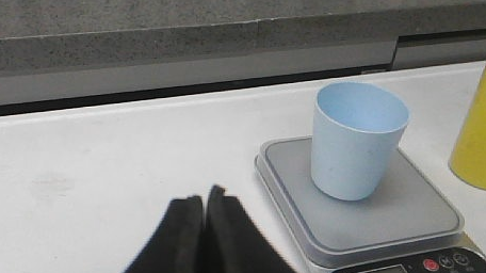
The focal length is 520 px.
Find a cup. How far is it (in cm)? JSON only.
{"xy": [359, 117], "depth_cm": 45.6}
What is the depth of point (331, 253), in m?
0.40
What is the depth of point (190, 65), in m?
0.63
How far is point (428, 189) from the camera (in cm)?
47.2
